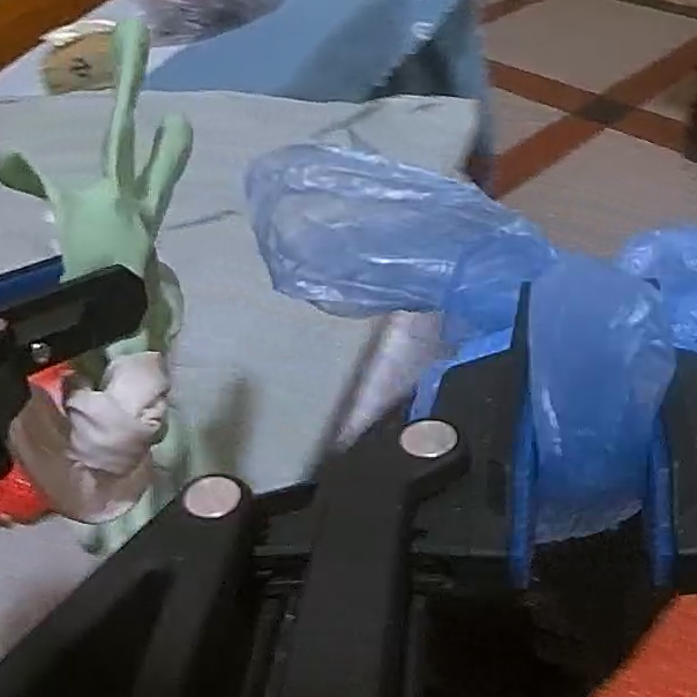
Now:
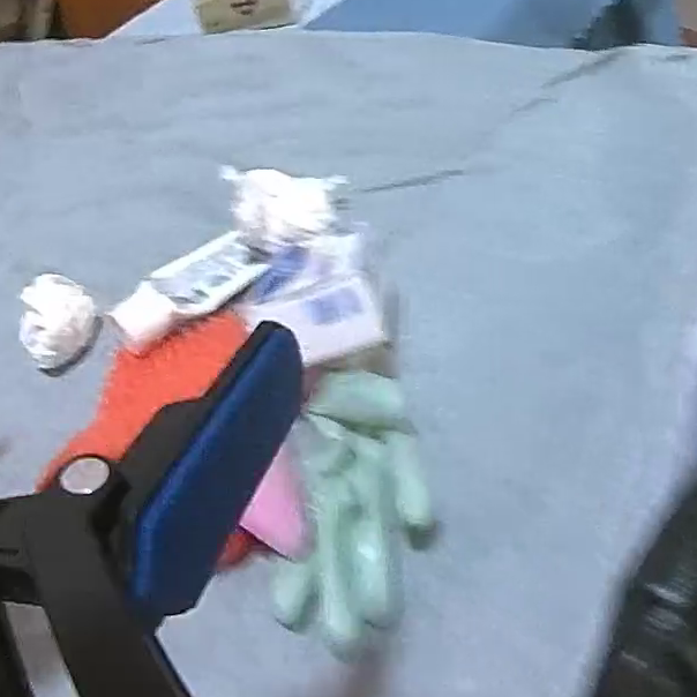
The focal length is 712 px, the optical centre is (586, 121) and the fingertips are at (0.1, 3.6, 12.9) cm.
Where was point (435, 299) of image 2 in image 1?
[208, 313]
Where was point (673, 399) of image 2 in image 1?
[364, 385]
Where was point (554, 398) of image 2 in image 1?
[280, 384]
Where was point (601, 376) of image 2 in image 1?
[310, 368]
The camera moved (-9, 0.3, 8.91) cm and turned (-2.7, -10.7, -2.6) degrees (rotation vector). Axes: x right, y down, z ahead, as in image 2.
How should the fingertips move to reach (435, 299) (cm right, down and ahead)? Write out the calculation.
In image 1: (208, 313)
Lens distortion: too large to triangulate
Depth by eye: about 35.0 cm
Right of the camera: about -7.7 cm
Down from the camera: about 9.1 cm
From the fingertips = (right, down, depth) - fingertips = (-7.7, 9.1, 35.0) - (0.1, 3.6, 12.9) = (-7.8, 5.5, 22.1) cm
Between the fingers? no
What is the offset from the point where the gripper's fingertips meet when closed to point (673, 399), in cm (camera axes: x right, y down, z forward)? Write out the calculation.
In image 1: (364, 385)
Lens distortion: too large to triangulate
Depth by eye: about 26.4 cm
Right of the camera: about 3.4 cm
Down from the camera: about 11.0 cm
From the fingertips = (right, down, depth) - fingertips = (3.4, 11.0, 26.4) - (0.1, 3.6, 12.9) = (3.3, 7.4, 13.5) cm
Between the fingers? no
